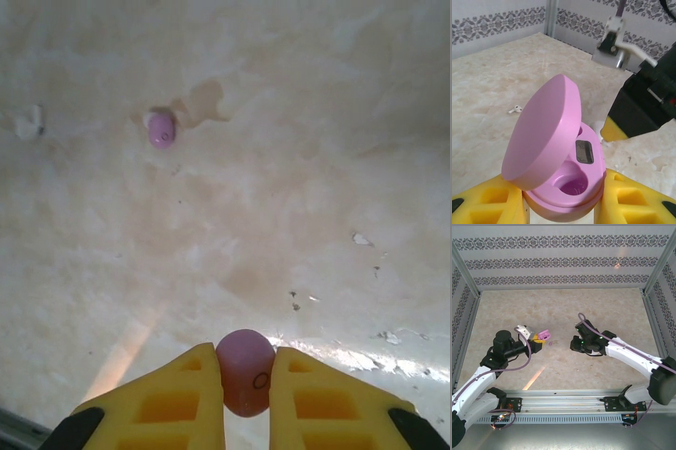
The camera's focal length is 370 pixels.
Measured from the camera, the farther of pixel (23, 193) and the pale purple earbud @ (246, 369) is pixel (23, 193).
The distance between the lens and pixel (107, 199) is 286 mm.
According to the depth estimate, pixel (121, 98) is 268 mm from the camera.
